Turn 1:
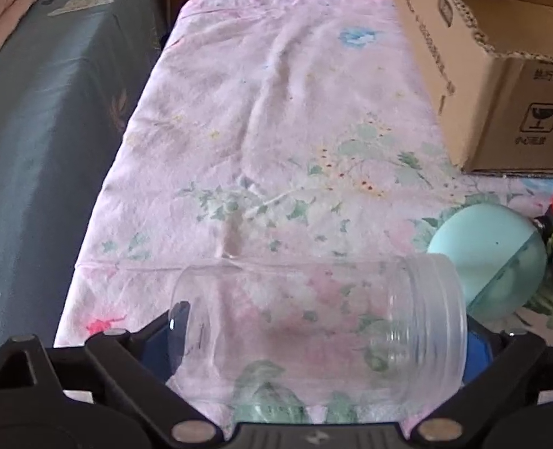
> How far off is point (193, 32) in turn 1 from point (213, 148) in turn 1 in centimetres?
distance from point (213, 148) in turn 1 to point (193, 32) in turn 1 is roughly 14.8 centimeters
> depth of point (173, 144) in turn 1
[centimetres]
The z-distance from the camera to point (173, 144) in turn 1 is 23.8 centimeters.
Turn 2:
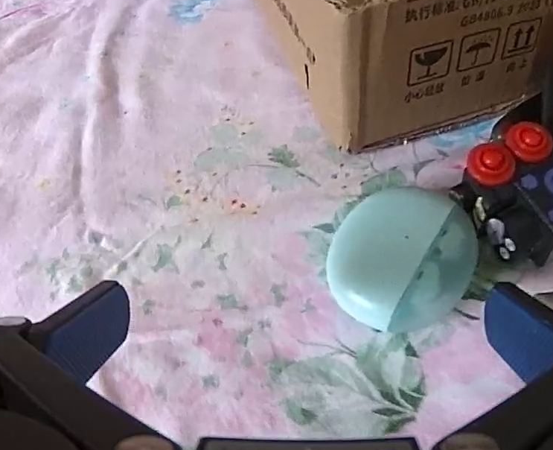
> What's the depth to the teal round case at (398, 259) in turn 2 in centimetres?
The teal round case at (398, 259) in turn 2 sits 18.3 centimeters from the camera.
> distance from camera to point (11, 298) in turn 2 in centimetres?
By my estimate, point (11, 298) in turn 2 is 20.8 centimeters from the camera.
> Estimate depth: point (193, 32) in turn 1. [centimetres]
The distance between the lens and point (193, 32) in turn 1 is 31.9 centimeters.
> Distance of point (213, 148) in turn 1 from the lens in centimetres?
Point (213, 148) in turn 1 appears at a camera distance of 23.3 centimeters.
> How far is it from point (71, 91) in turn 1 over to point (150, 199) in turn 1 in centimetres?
The Euclidean distance from point (71, 91) in turn 1 to point (150, 199) in turn 1 measures 34.7 centimeters.
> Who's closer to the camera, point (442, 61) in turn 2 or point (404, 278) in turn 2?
Of point (442, 61) in turn 2 and point (404, 278) in turn 2, the one in front from the camera's view is point (404, 278) in turn 2.
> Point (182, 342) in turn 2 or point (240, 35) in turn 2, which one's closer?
Of the two, point (240, 35) in turn 2 and point (182, 342) in turn 2, the one nearest the camera is point (182, 342) in turn 2.
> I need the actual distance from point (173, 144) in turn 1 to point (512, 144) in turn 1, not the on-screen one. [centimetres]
The distance separating point (173, 144) in turn 1 and point (512, 144) in turn 1 is roughly 18.7 centimeters.
